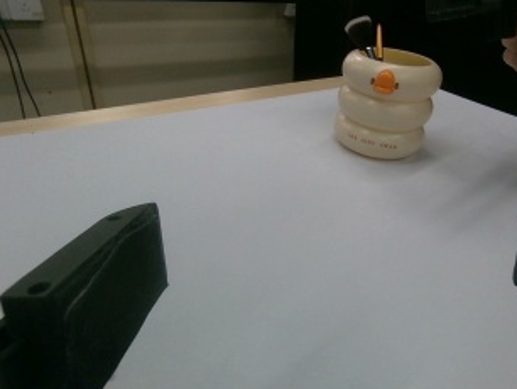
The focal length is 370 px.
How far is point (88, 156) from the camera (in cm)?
33.5
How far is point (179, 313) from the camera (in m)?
0.204
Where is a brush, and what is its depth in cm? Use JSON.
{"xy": [359, 27], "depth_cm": 37.9}
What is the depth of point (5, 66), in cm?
115.3
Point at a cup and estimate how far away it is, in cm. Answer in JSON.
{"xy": [386, 93], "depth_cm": 34.5}
